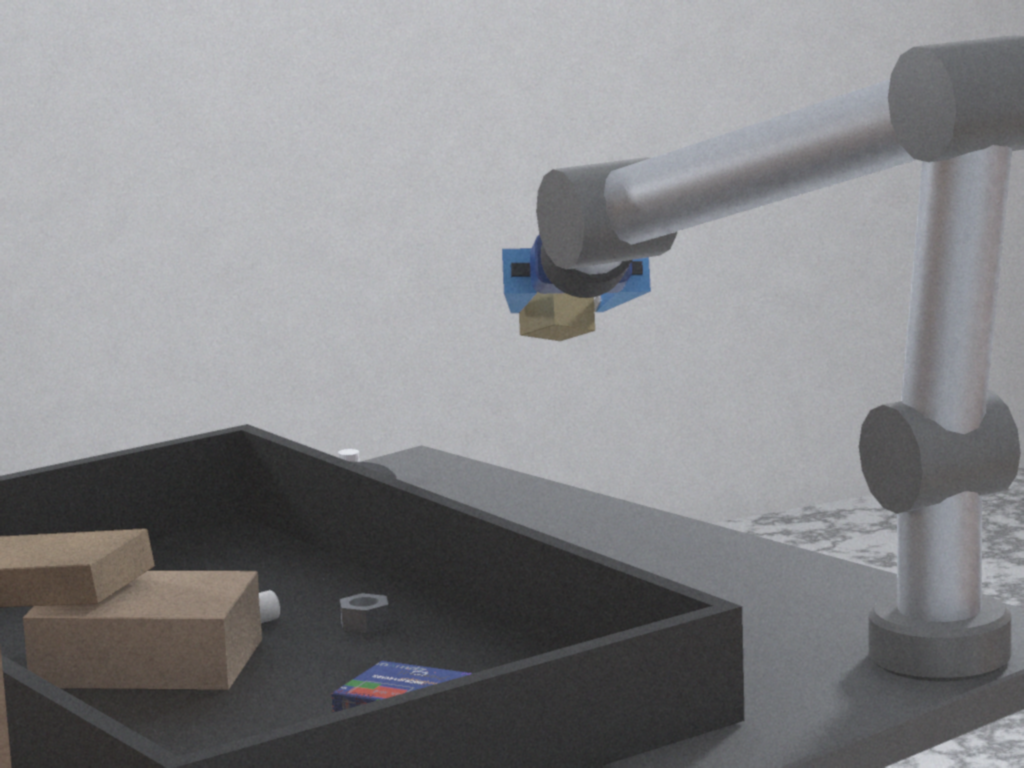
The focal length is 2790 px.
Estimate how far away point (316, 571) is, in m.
2.050
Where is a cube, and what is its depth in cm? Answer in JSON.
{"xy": [557, 317], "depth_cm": 221.4}
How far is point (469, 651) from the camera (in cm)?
186.7
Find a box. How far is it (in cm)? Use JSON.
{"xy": [150, 634], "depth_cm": 180.9}
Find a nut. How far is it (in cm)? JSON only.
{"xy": [364, 613], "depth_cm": 190.7}
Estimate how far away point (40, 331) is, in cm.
460.6
